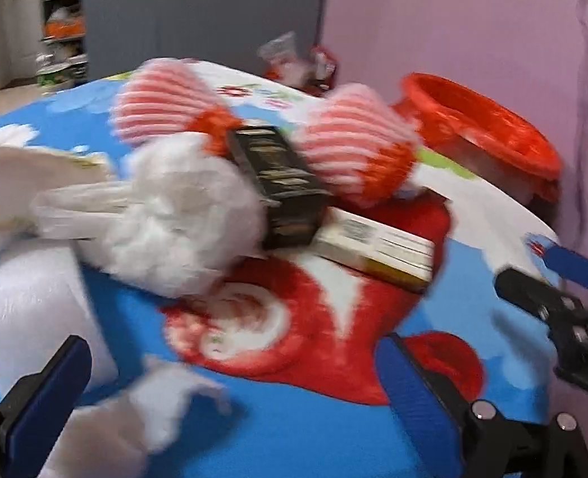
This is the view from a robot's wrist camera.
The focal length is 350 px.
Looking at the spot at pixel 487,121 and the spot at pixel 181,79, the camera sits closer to the spot at pixel 181,79.
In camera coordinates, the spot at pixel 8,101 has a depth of 1755 mm.
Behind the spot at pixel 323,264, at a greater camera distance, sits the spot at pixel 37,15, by 1641 mm.
